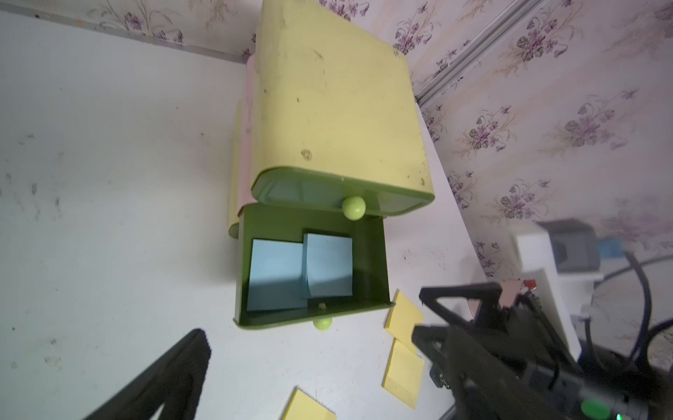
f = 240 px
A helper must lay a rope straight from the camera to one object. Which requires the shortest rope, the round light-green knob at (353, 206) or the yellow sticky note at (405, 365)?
the round light-green knob

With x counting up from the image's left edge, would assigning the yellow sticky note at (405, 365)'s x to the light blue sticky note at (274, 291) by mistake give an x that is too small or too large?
too large

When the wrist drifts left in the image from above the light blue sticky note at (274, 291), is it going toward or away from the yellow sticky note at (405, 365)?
away from

